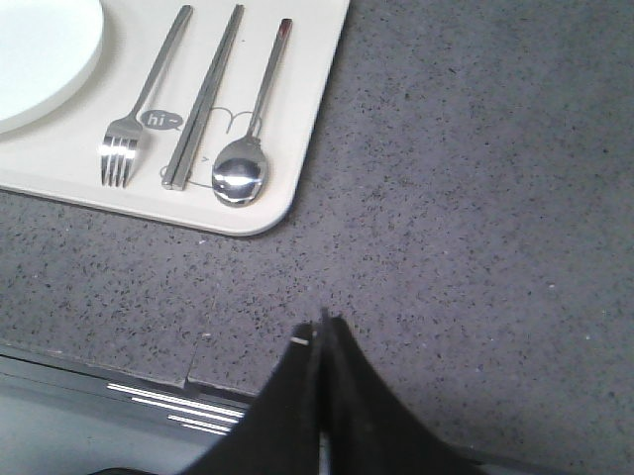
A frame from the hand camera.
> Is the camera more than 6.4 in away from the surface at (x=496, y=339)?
Yes.
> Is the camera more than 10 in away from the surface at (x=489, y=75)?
Yes.
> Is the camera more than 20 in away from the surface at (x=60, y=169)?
No.
